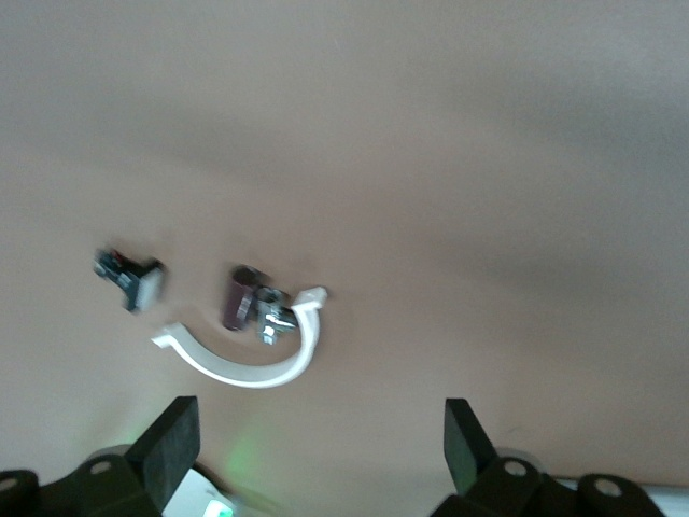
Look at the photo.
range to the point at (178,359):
49 cm.
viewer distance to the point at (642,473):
47 cm.
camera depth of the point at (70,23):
31 cm.
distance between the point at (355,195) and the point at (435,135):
8 cm.
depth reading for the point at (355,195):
35 cm.
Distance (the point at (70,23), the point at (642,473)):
71 cm.
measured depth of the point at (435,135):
32 cm.
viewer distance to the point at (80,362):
51 cm.
